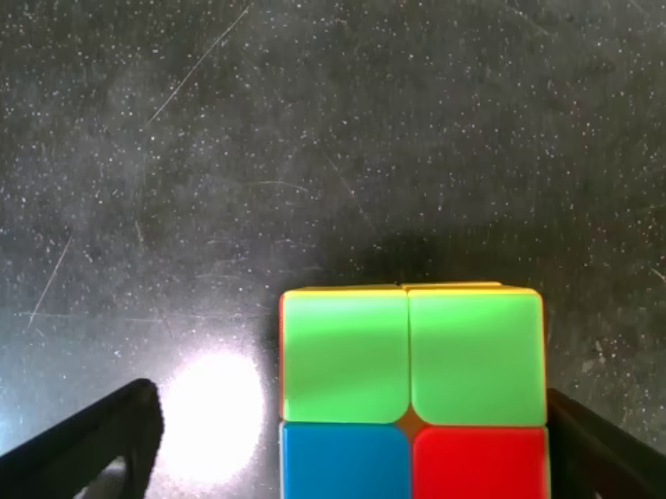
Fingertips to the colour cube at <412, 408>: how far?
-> 2.0 cm.
